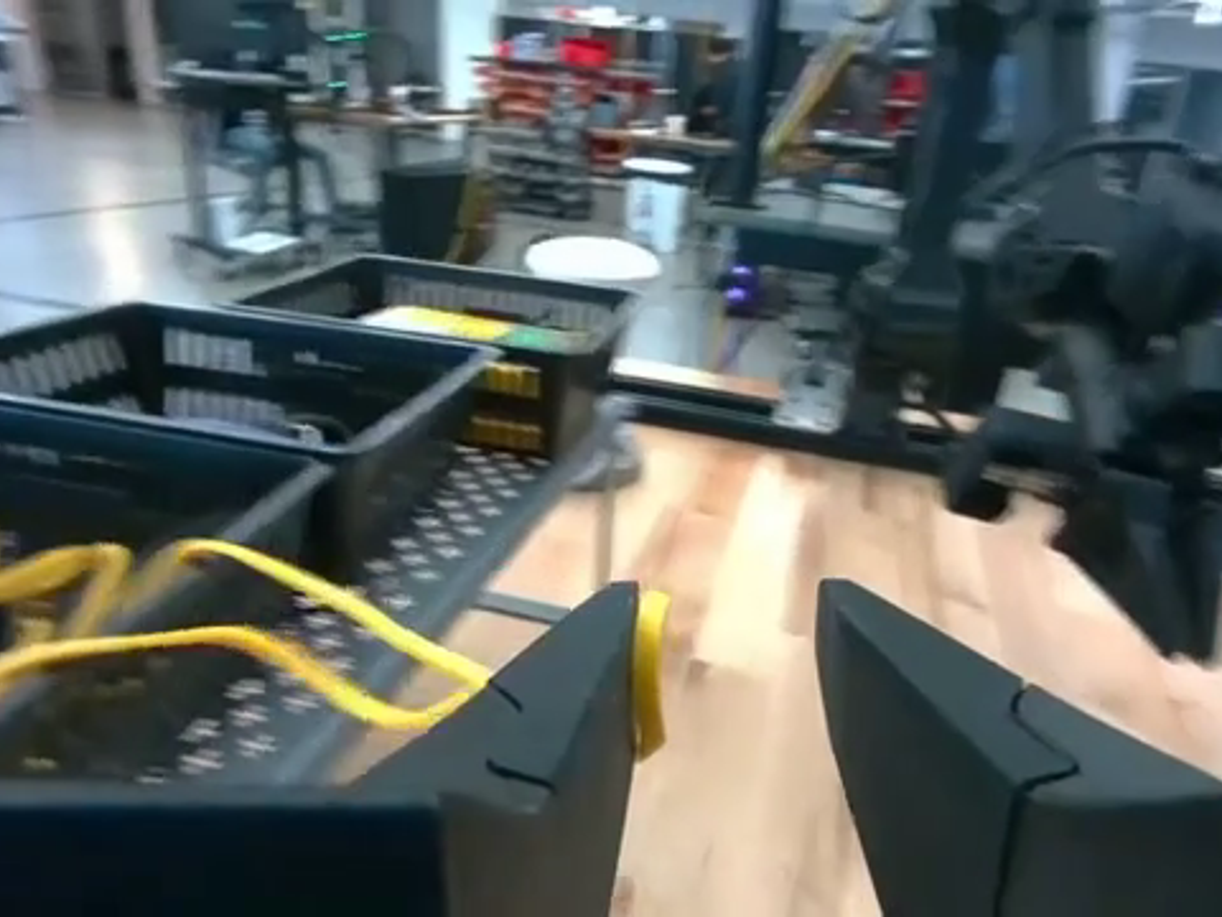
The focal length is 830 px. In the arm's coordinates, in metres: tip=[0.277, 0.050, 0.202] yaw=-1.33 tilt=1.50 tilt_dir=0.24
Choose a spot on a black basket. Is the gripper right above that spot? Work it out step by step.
Black basket: at (540, 390)
Spot straight below the gripper: below the image
Offset right in the image ≈ -0.054 m
Offset up in the image ≈ 0.214 m
Image right, in the arm's axes = (cos(yaw), sin(yaw)) = (cos(-1.33), sin(-1.33)) = (0.238, -0.971)
Image up, in the arm's axes = (-sin(yaw), cos(yaw)) = (0.971, 0.238)
Move = offset right · image right + offset up · image up = -0.054 · (0.238, -0.971) + 0.214 · (0.971, 0.238) = (0.195, 0.103) m
New position = tip + move = (0.277, 0.050) + (0.195, 0.103) = (0.472, 0.153) m
Distance to move = √(0.195² + 0.103²) = 0.221 m
Lined up (within 0.02 m)? 0.221 ≥ 0.02, so no
